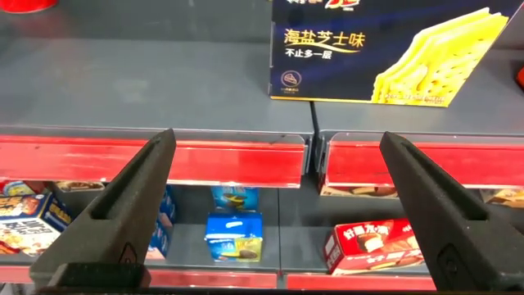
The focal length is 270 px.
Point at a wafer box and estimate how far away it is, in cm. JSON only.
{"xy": [372, 52], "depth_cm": 20.0}
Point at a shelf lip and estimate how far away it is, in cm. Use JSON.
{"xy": [211, 162], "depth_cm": 22.4}
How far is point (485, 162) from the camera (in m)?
0.220
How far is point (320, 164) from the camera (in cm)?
23.2
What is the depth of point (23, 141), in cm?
21.7
